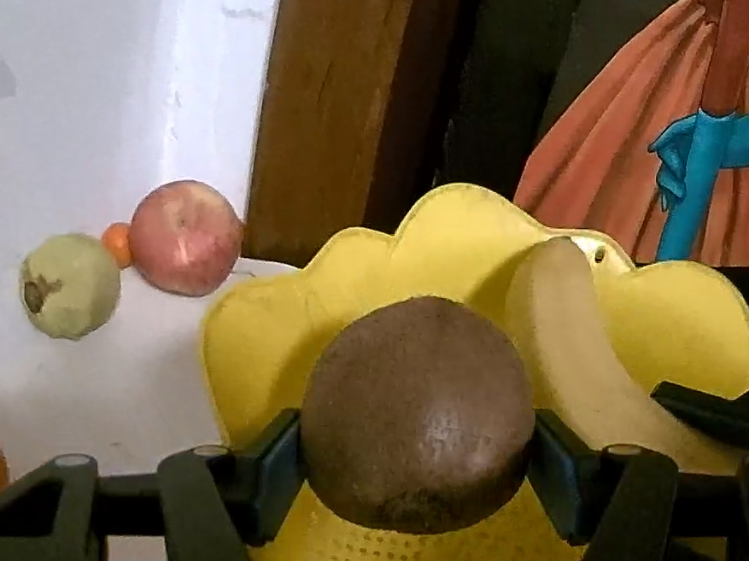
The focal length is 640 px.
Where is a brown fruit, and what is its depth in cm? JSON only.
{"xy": [418, 410], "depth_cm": 12.8}
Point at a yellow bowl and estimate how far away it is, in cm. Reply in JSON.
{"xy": [280, 341], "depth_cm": 19.1}
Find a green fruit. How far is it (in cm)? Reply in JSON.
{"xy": [71, 279], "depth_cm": 28.2}
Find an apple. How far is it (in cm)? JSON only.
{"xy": [185, 229], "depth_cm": 33.6}
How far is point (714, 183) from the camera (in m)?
0.76
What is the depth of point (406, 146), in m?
0.52
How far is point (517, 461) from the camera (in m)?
0.13
